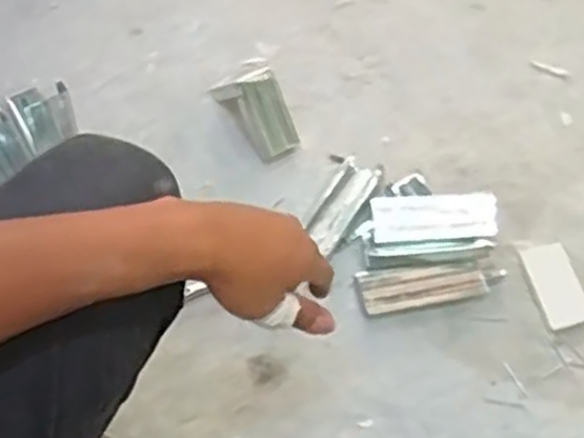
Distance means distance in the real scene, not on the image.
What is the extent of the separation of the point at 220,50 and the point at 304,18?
0.11m

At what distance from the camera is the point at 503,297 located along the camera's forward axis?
33.66 inches

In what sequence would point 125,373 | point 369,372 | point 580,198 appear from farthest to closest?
point 580,198 → point 369,372 → point 125,373

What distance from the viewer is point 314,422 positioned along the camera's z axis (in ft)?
2.60

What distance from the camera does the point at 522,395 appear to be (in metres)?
0.81

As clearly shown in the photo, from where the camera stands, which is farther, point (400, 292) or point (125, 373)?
point (400, 292)

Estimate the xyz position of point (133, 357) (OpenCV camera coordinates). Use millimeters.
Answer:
(-100, 87, 487)

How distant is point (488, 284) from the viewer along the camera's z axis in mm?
858

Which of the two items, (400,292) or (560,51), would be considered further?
(560,51)

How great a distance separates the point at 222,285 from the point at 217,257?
0.02 meters

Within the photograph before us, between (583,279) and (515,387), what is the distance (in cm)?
15.5

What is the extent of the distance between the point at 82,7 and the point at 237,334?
1.615 ft

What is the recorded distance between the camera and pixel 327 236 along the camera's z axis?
88.1 cm

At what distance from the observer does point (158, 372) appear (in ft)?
2.58

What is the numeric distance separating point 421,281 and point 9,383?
0.50 meters

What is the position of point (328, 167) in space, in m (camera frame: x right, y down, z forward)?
(0.044, -0.060, 0.918)

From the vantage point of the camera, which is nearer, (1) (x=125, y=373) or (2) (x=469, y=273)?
(1) (x=125, y=373)

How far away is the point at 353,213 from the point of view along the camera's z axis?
2.892 ft

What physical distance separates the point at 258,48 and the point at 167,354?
40.4cm

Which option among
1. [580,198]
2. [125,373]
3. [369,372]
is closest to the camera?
[125,373]

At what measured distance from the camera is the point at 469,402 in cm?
81.4

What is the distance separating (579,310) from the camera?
2.804 feet

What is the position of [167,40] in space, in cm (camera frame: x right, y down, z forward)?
(-15.8, -22.6, 98.3)
